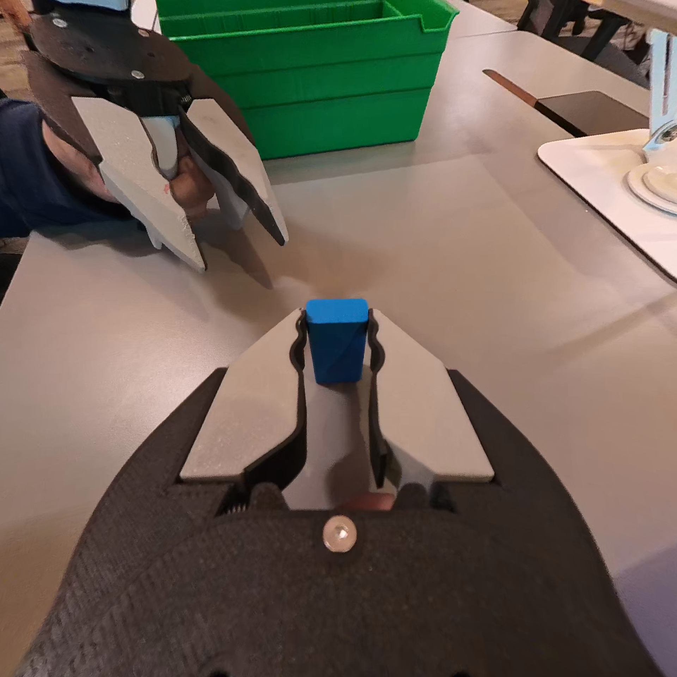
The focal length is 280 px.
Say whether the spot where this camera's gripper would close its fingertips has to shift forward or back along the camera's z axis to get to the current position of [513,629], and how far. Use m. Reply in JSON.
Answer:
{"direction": "back", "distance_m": 0.113}

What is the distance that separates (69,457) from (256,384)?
0.515ft

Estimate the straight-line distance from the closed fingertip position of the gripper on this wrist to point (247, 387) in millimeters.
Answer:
78

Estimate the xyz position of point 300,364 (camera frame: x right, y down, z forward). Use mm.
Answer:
(-15, 10, 110)

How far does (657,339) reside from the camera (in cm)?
19.2

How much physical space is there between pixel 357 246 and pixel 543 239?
160 millimetres

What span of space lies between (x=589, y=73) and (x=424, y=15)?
0.327 m

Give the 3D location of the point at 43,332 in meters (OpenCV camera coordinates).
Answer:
(-0.213, -0.004, 0.206)

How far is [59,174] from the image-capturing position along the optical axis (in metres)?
0.219

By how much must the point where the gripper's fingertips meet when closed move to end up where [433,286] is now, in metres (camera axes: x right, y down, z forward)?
(0.075, -0.026, 0.069)

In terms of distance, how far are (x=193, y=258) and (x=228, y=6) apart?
1.391 ft

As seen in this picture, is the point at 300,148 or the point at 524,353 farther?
the point at 300,148

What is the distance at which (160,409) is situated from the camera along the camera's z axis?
17.5 centimetres

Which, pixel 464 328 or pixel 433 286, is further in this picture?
pixel 433 286

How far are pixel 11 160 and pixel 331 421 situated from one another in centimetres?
30.4

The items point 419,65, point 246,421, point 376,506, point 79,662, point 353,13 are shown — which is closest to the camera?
point 79,662

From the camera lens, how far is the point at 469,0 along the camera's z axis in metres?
3.401

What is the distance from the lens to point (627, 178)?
27.7 cm

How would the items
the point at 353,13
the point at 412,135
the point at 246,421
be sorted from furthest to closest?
the point at 353,13 → the point at 412,135 → the point at 246,421

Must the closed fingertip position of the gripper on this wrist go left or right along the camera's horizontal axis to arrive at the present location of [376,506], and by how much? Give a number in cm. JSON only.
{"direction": "right", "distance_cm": 2.0}

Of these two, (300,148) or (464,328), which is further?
(300,148)

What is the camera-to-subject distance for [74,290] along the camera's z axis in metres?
0.226

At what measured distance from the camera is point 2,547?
140 mm

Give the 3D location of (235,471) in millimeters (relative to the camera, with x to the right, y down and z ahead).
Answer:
(-23, 30, 63)

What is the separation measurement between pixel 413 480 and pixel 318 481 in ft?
0.330

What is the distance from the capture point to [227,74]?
0.248 m

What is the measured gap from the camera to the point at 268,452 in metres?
0.067
